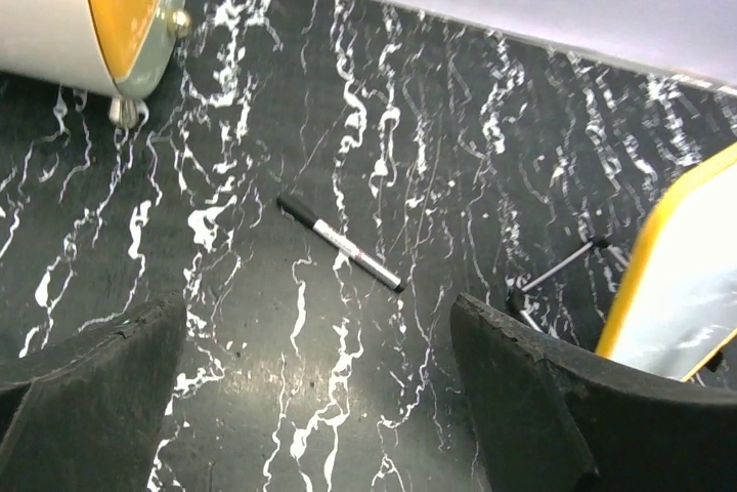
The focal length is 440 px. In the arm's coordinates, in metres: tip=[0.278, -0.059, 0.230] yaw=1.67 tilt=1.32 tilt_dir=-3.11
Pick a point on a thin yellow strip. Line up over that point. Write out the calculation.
Thin yellow strip: at (694, 178)
Going straight down, the gripper lands at: (248, 387)
Offset right in the image ≈ 0.160 m
Offset up in the image ≈ 0.059 m
Image right, in the arm's axes = (cos(yaw), sin(yaw)) = (cos(1.67), sin(1.67)) = (-0.099, 0.995)
Image up, in the arm's axes = (-sin(yaw), cos(yaw)) = (-0.995, -0.099)
Move = offset right × image right + offset up × image up = 0.160 × (-0.099, 0.995) + 0.059 × (-0.995, -0.099) = (-0.075, 0.153) m
New position = tip + move = (0.278, -0.059) + (-0.075, 0.153) = (0.203, 0.094) m
Distance to move = √((-0.075)² + 0.153²) = 0.170 m
Lined up before the move (within 0.02 m)? 0.170 ≥ 0.02, so no
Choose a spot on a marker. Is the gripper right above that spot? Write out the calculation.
Marker: at (291, 204)
Going straight down, the gripper lands at: (248, 387)
Offset right in the image ≈ 0.026 m
Offset up in the image ≈ 0.160 m
Image right, in the arm's axes = (cos(yaw), sin(yaw)) = (cos(1.67), sin(1.67)) = (-0.099, 0.995)
Image up, in the arm's axes = (-sin(yaw), cos(yaw)) = (-0.995, -0.099)
Move = offset right × image right + offset up × image up = 0.026 × (-0.099, 0.995) + 0.160 × (-0.995, -0.099) = (-0.162, 0.010) m
New position = tip + move = (0.278, -0.059) + (-0.162, 0.010) = (0.116, -0.049) m
Distance to move = √((-0.162)² + 0.010²) = 0.162 m
Lined up (within 0.02 m)? 0.162 ≥ 0.02, so no
